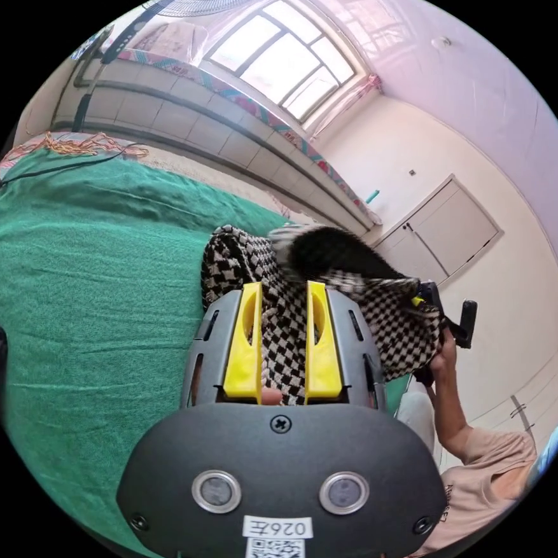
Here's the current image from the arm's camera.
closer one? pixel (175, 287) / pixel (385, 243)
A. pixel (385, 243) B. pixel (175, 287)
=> B. pixel (175, 287)
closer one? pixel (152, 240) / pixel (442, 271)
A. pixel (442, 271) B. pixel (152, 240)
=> B. pixel (152, 240)
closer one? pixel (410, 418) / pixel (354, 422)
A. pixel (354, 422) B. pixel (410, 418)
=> A. pixel (354, 422)
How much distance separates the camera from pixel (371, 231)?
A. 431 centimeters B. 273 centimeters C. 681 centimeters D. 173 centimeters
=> B. 273 centimeters
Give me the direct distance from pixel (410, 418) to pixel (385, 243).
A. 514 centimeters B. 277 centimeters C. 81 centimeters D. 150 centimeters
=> B. 277 centimeters
